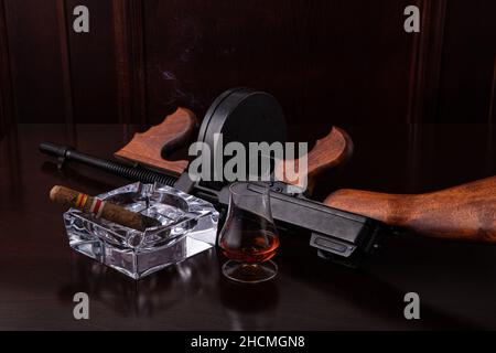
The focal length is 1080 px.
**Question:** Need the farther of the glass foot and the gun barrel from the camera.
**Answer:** The gun barrel.

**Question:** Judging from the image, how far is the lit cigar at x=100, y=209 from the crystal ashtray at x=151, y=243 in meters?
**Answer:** 0.08 m.

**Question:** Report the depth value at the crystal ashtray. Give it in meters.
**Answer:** 1.25 m.

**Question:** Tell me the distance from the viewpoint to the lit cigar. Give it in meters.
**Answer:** 1.28 m.

